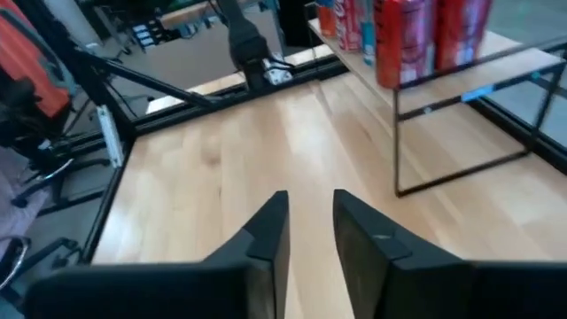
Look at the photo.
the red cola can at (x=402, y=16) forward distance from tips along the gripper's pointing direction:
9.0 inches
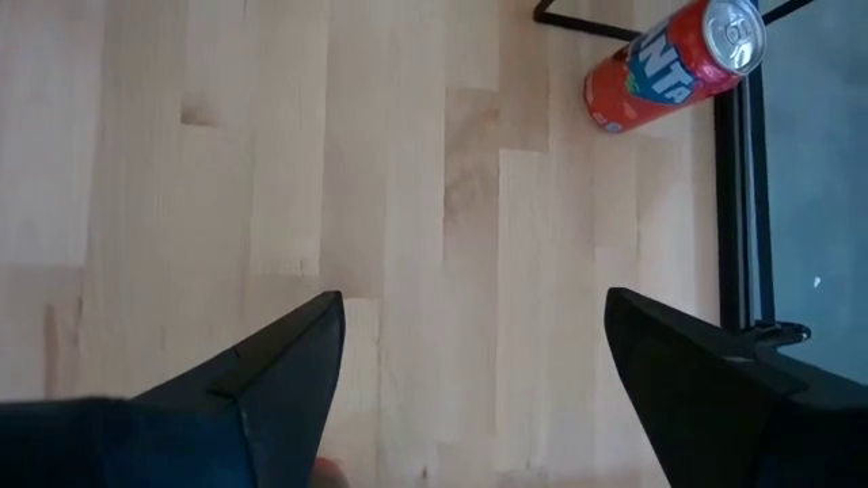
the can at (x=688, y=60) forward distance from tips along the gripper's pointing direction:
8.7 inches
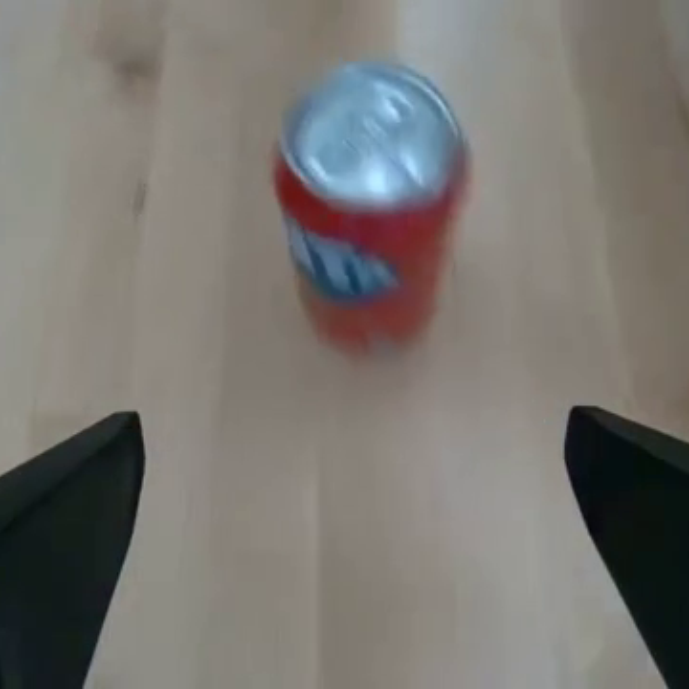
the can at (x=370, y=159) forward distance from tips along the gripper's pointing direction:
3.8 inches
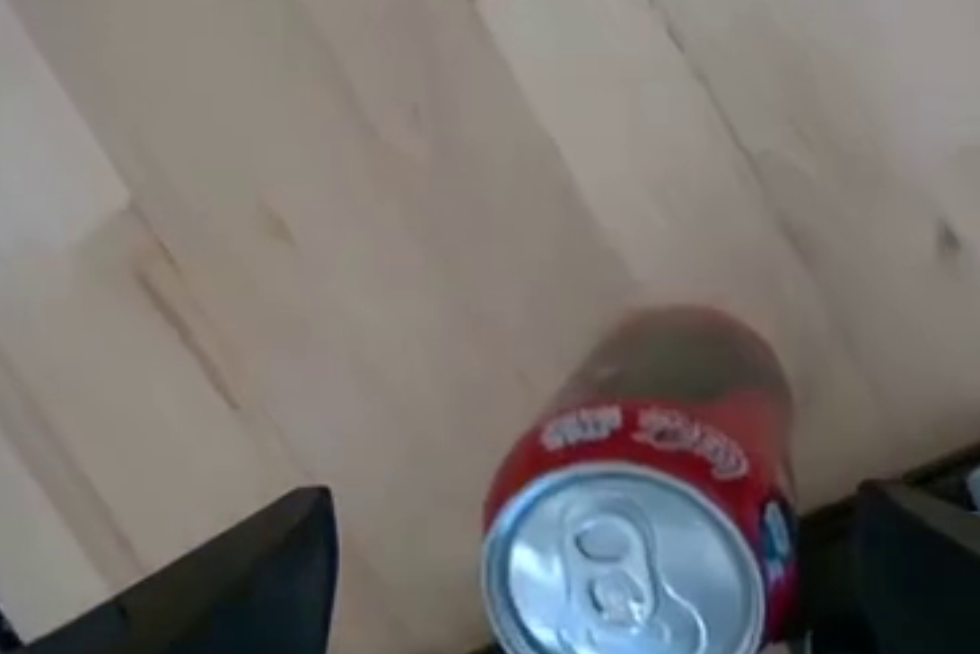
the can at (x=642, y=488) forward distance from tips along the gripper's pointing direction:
1.9 inches
